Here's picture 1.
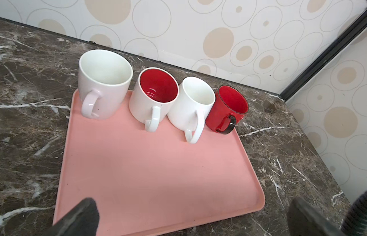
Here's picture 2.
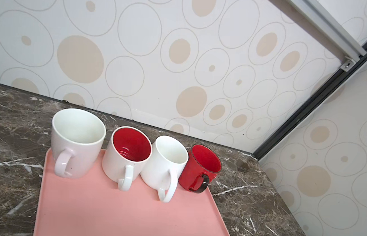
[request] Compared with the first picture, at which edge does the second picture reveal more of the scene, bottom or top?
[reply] top
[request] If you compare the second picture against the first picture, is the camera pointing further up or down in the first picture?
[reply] down
